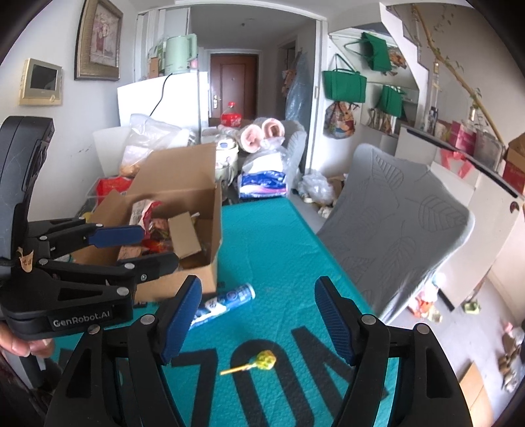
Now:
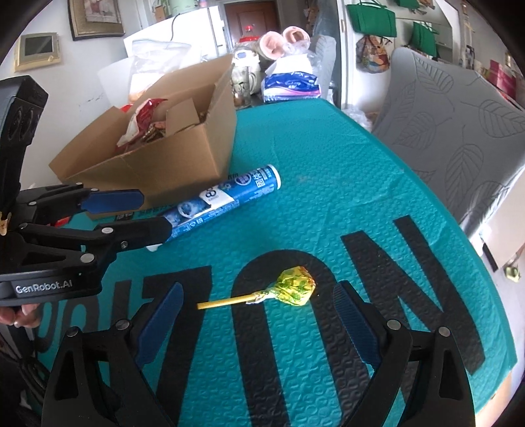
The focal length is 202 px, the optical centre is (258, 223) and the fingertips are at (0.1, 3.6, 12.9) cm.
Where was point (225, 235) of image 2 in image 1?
[222, 329]
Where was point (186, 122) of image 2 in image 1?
[189, 246]
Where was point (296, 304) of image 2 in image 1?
[266, 370]
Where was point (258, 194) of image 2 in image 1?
[241, 304]
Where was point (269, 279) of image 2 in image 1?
[251, 356]
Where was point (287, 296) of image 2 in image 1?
[262, 365]
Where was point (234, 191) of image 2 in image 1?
[227, 303]
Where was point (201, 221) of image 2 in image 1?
[206, 321]
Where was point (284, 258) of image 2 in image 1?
[258, 344]
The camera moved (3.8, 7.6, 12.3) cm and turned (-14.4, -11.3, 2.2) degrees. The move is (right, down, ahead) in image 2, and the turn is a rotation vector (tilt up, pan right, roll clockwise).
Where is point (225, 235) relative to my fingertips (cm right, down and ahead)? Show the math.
In image 1: (222, 329)
Lens distortion: too large to triangulate
Depth: about 18.5 cm
Right of the camera = (x - centre x) * depth / focal length = (225 - 258) * 18.5 / 202 = -3.0 cm
Down from the camera = (y - centre y) * depth / focal length = (235 - 223) * 18.5 / 202 = 1.1 cm
Offset = (right, down, depth) - fingertips = (-3.0, 1.1, 18.5) - (0.1, 3.6, 12.9) = (-3.1, -2.5, 5.6) cm
Between the fingers? no
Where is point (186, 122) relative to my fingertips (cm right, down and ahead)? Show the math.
In image 1: (189, 246)
Lens distortion: too large to triangulate
Depth: about 20.3 cm
Right of the camera: about -8.4 cm
Down from the camera: about -11.8 cm
Offset = (right, down, depth) - fingertips = (-8.4, -11.8, 20.3) - (0.1, 3.6, 12.9) = (-8.5, -15.4, 7.4) cm
Between the fingers? no
